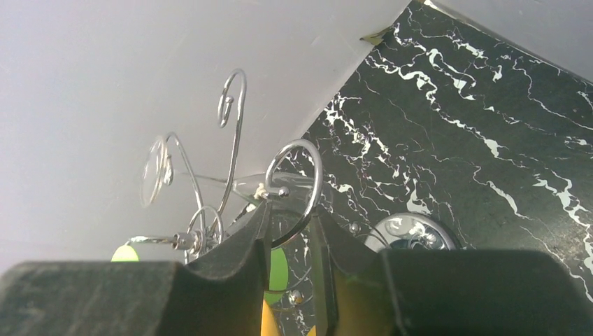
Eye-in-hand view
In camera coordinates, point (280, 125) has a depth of six hundred forty-one millimetres.
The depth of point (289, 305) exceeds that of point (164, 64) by ninety-eight millimetres.
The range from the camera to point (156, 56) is four hundred sixty-three millimetres.
